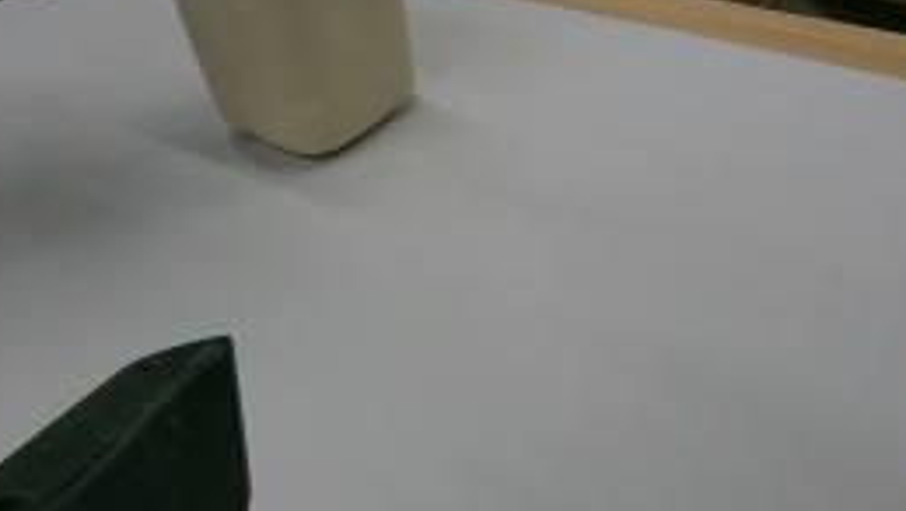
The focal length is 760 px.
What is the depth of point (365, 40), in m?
0.335
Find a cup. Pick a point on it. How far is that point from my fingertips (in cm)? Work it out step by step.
Where the fingertips would meet: pixel (579, 376), depth ≈ 11.2 cm
Cup: pixel (288, 15), depth ≈ 30.3 cm
Forward = object depth - fingertip depth = 30.3 - 11.2 = 19.1 cm
Right of the fingertips ≈ -10.1 cm
Down from the fingertips ≈ -13.0 cm
Straight-line distance = √(forward² + right² + down²) = √(19.1² + (-10.1)² + (-13.0)²) = 25.2 cm
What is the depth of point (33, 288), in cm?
30.5
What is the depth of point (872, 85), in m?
0.369
